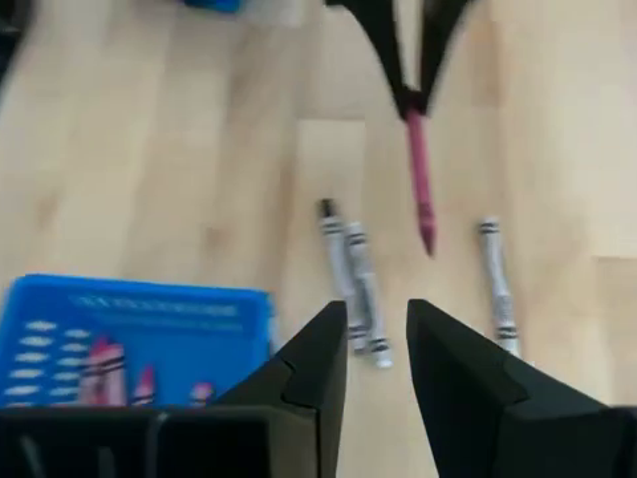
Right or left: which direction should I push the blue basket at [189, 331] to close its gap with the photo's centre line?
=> right
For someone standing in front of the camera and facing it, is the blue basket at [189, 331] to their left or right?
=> right
